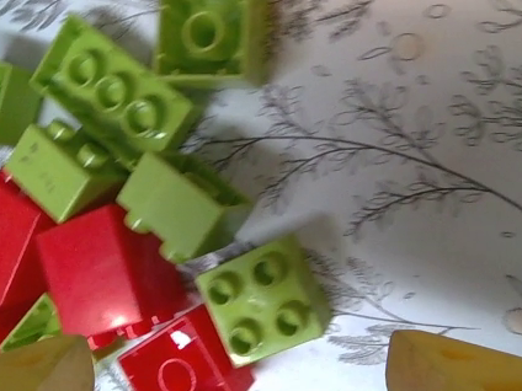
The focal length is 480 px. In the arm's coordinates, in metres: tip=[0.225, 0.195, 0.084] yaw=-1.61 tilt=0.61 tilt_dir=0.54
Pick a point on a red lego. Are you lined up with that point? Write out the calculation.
Red lego: at (111, 283)
Where the gripper would land if lowered straight down: (301, 300)
Offset right in the picture ≈ -0.057 m
Offset up in the picture ≈ 0.005 m
Picture right, in the arm's axes = (cos(yaw), sin(yaw)) = (cos(-1.61), sin(-1.61)) = (-0.039, -0.999)
Picture up, in the arm's axes = (-sin(yaw), cos(yaw)) = (0.999, -0.039)
Move = offset right × picture right + offset up × picture up = -0.057 × (-0.039, -0.999) + 0.005 × (0.999, -0.039) = (0.007, 0.057) m
New position = tip + move = (0.225, 0.195) + (0.007, 0.057) = (0.232, 0.252) m
Length of the move = √(0.007² + 0.057²) = 0.057 m
Lined up (within 0.02 m)? 0.057 ≥ 0.02, so no
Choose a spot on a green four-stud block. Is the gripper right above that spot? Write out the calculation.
Green four-stud block: at (264, 298)
Where the gripper would land if lowered straight down: (301, 300)
Offset right in the picture ≈ -0.011 m
Offset up in the picture ≈ 0.001 m
Picture right, in the arm's axes = (cos(yaw), sin(yaw)) = (cos(-1.61), sin(-1.61)) = (-0.039, -0.999)
Picture up, in the arm's axes = (-sin(yaw), cos(yaw)) = (0.999, -0.039)
Move = offset right × picture right + offset up × picture up = -0.011 × (-0.039, -0.999) + 0.001 × (0.999, -0.039) = (0.001, 0.011) m
New position = tip + move = (0.225, 0.195) + (0.001, 0.011) = (0.226, 0.206) m
Length of the move = √(0.001² + 0.011²) = 0.011 m
Lined up (within 0.02 m)? 0.011 < 0.02, so yes
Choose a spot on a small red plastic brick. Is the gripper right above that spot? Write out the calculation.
Small red plastic brick: at (185, 380)
Where the gripper would land if lowered straight down: (301, 300)
Offset right in the picture ≈ -0.038 m
Offset up in the picture ≈ -0.028 m
Picture right, in the arm's axes = (cos(yaw), sin(yaw)) = (cos(-1.61), sin(-1.61)) = (-0.039, -0.999)
Picture up, in the arm's axes = (-sin(yaw), cos(yaw)) = (0.999, -0.039)
Move = offset right × picture right + offset up × picture up = -0.038 × (-0.039, -0.999) + (-0.028) × (0.999, -0.039) = (-0.026, 0.039) m
New position = tip + move = (0.225, 0.195) + (-0.026, 0.039) = (0.199, 0.234) m
Length of the move = √((-0.026)² + 0.039²) = 0.047 m
Lined up (within 0.02 m)? 0.047 ≥ 0.02, so no
